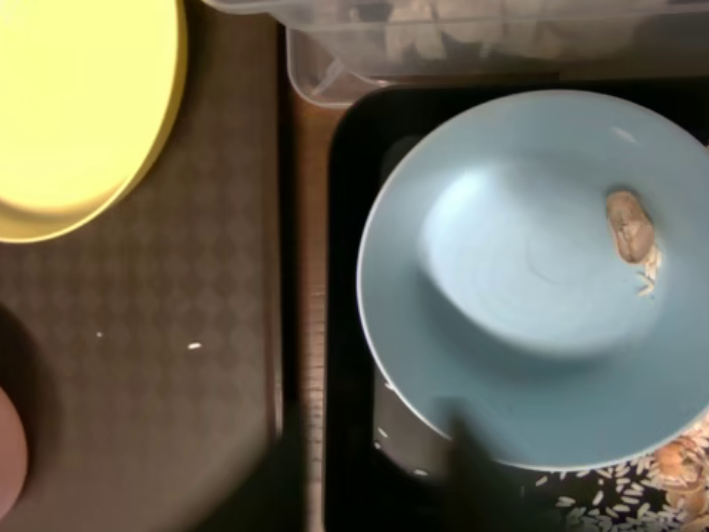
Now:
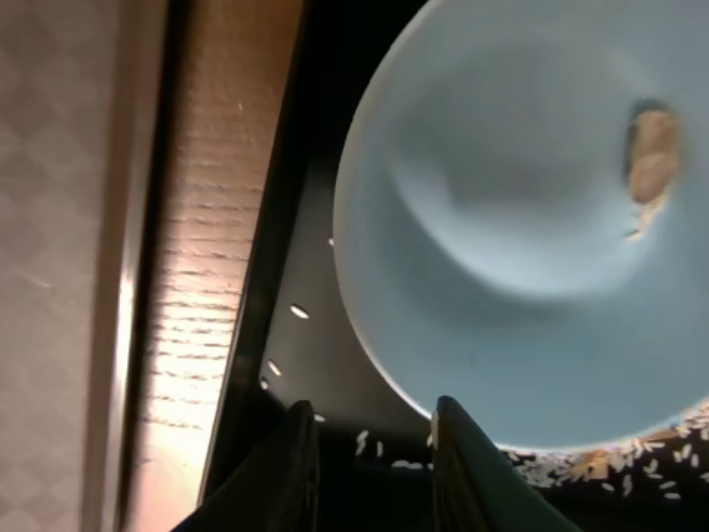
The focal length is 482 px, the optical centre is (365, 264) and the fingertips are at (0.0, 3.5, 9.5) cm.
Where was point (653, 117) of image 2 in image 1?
[619, 196]
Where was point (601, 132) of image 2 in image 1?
[586, 215]
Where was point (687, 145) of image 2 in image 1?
[656, 212]
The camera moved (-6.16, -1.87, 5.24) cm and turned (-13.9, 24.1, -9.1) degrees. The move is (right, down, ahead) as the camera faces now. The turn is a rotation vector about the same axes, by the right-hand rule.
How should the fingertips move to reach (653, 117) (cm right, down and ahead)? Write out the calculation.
Match in image 1: (619, 196)
Lens distortion: small
Without the rotation = (619, 196) rotated by (13.9, -24.1, 9.1) degrees = (418, 109)
Disparity in x = 418 - 653 = -235 px
Pixels from centre = 418 - 365 = 53 px
Depth = (focal length × move right - pixels from centre × move ahead) / disparity = (482 × (-6.16) - 53 × 5.24) / (-235) = (-2969.12 - 277.72) / (-235) = -3246.84 / (-235) = 13.8 cm
Right of the camera = (x - centre x) × depth / focal length = (653 - 365) × 13.8 / 482 = 8.2 cm
Down from the camera = (y - centre y) × depth / focal length = (117 - 264) × 13.8 / 482 = -4.2 cm
Offset = (right, down, depth) - fingertips = (8.2, -4.2, 13.8) - (0.0, 3.5, 9.5) = (8.2, -7.7, 4.3) cm
Between the fingers? no
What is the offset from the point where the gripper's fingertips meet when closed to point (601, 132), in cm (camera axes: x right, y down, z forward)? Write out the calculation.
Match in image 1: (586, 215)
Lens distortion: small
Without the rotation = (586, 215) rotated by (13.9, -24.1, 9.1) degrees = (388, 120)
Disparity in x = 388 - 601 = -213 px
Pixels from centre = 388 - 365 = 23 px
Depth = (focal length × move right - pixels from centre × move ahead) / disparity = (482 × (-6.16) - 23 × 5.24) / (-213) = (-2969.12 - 120.52) / (-213) = -3089.64 / (-213) = 14.5 cm
Right of the camera = (x - centre x) × depth / focal length = (601 - 365) × 14.5 / 482 = 7.1 cm
Down from the camera = (y - centre y) × depth / focal length = (132 - 264) × 14.5 / 482 = -4.0 cm
Offset = (right, down, depth) - fingertips = (7.1, -4.0, 14.5) - (0.0, 3.5, 9.5) = (7.1, -7.5, 5.0) cm
Between the fingers? no
